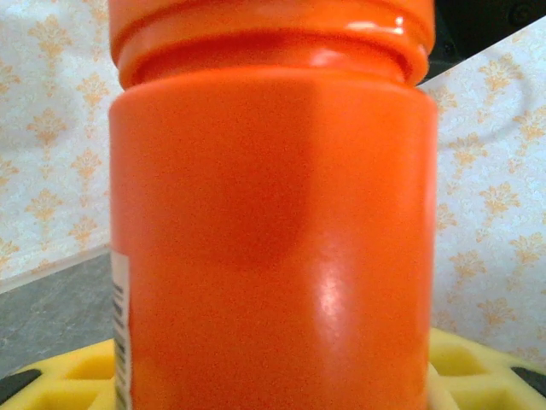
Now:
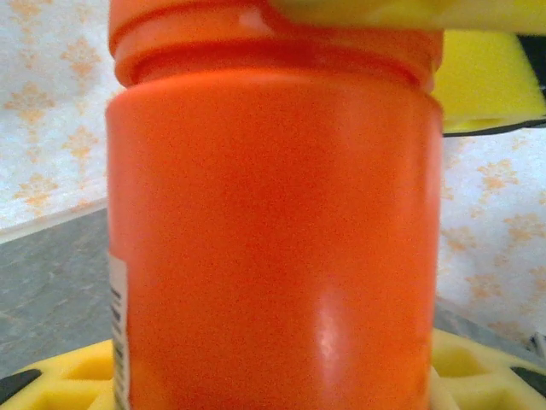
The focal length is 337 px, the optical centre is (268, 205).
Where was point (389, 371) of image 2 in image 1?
moved
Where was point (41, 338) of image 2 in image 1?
out of view
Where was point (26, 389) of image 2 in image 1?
on the gripper
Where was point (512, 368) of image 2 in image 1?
on the gripper
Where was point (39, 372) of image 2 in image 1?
on the gripper
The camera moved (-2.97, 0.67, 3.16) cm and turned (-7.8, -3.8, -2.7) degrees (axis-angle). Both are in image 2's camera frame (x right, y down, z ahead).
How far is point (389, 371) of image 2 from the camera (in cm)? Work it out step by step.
Same point in image 1: it moved, so can't triangulate
Estimated depth ≈ 5.1 cm
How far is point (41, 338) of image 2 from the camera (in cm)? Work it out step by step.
Same point in image 1: out of view, so can't triangulate
Estimated depth ≈ 32.8 cm
